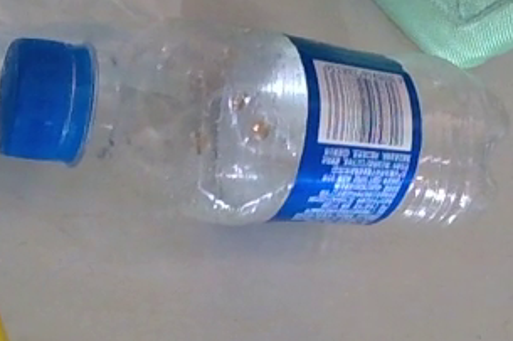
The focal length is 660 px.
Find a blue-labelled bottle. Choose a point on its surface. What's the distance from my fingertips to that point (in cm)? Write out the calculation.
Where the fingertips would meet: pixel (336, 335), depth ≈ 9.4 cm
Blue-labelled bottle: pixel (244, 125), depth ≈ 16.9 cm
Ahead = object depth - fingertip depth = 16.9 - 9.4 = 7.5 cm
Right of the fingertips ≈ -2.2 cm
Down from the fingertips ≈ -2.6 cm
Total distance = √(ahead² + right² + down²) = √(7.5² + (-2.2)² + (-2.6)²) = 8.2 cm
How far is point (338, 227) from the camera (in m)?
0.241
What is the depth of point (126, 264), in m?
0.193
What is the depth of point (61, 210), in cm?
18.8
